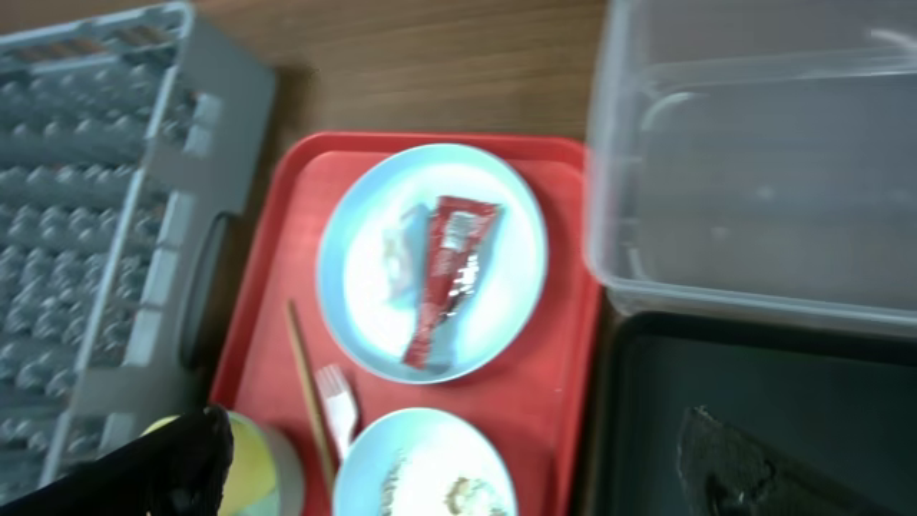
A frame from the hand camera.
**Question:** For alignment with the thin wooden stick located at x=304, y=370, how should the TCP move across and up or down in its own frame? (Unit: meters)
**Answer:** left 0.125 m, down 0.173 m

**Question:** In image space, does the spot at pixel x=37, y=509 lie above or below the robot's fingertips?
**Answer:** below

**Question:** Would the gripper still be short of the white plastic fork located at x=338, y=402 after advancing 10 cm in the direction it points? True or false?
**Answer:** true

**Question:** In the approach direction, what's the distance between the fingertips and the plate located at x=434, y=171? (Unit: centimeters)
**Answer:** 30.1 cm

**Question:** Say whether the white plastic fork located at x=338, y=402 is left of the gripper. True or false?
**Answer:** true

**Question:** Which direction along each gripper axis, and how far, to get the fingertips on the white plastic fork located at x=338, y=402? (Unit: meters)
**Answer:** left 0.091 m, down 0.182 m, forward 0.210 m

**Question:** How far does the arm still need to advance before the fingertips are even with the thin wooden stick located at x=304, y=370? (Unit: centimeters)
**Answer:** 23.6 cm

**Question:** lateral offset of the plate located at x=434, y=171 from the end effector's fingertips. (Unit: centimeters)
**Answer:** left 1.8 cm

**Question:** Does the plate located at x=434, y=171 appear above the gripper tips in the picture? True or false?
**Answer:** true

